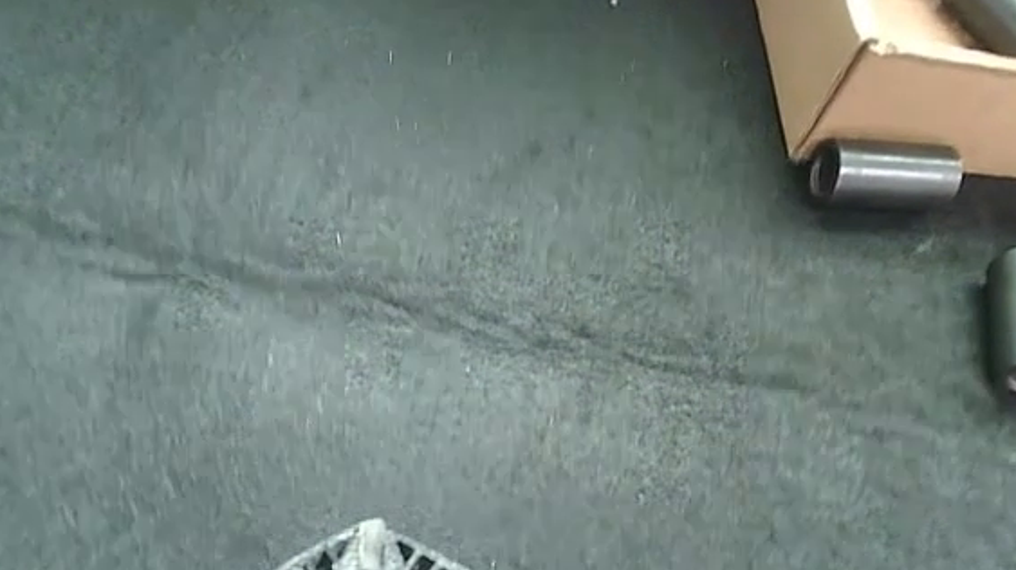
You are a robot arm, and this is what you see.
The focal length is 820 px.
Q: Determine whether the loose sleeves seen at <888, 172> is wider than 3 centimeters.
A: No
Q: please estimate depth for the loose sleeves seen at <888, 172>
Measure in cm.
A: 21.0
